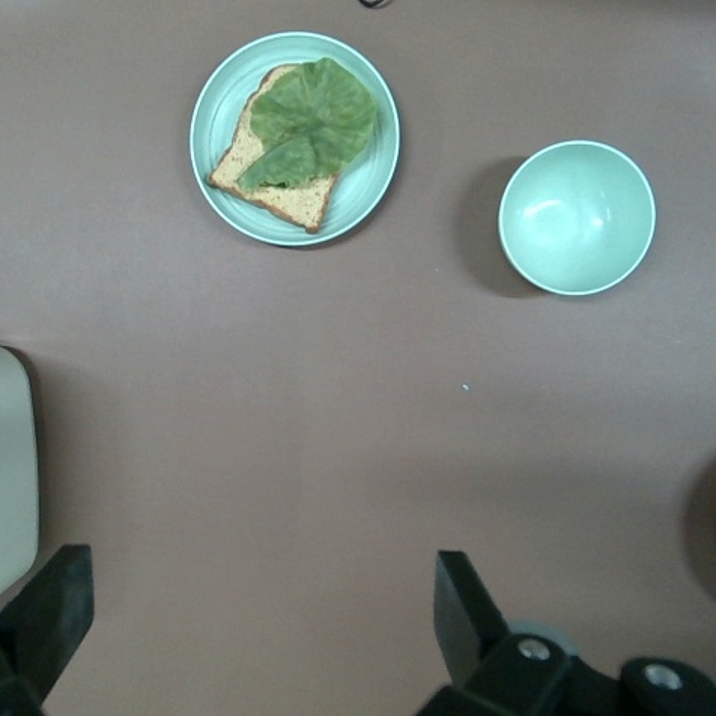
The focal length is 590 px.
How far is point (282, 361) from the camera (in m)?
0.59
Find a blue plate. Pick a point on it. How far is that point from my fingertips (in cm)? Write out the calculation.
Where the fingertips would meet: at (264, 581), depth ≈ 16.4 cm
Blue plate: at (364, 181), depth ≈ 55.7 cm
Forward = object depth - fingertip depth = 55.7 - 16.4 = 39.3 cm
Right of the fingertips ≈ 7.1 cm
Down from the fingertips ≈ -23.4 cm
Straight-line distance = √(forward² + right² + down²) = √(39.3² + 7.1² + (-23.4)²) = 46.3 cm
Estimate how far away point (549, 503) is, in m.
0.58
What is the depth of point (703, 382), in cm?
56.3
